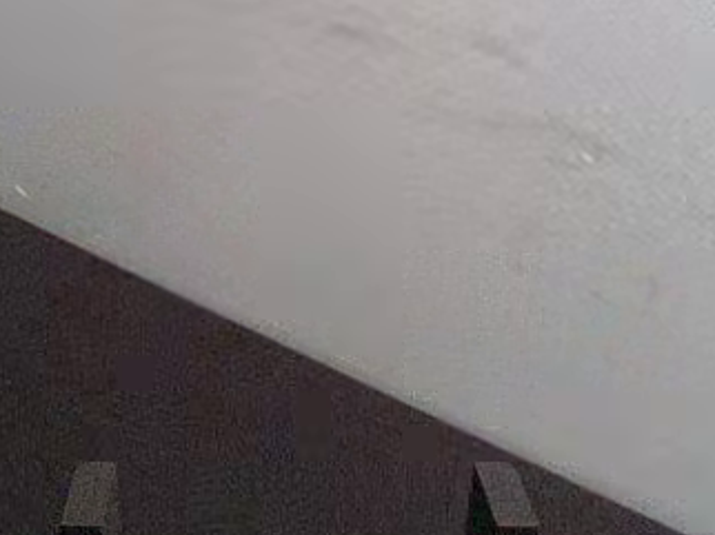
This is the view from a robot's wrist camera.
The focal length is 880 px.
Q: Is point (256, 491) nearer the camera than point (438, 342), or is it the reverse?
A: point (256, 491)
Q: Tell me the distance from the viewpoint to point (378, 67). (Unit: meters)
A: 0.403
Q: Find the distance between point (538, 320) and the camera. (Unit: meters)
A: 0.438
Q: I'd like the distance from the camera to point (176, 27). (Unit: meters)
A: 0.414
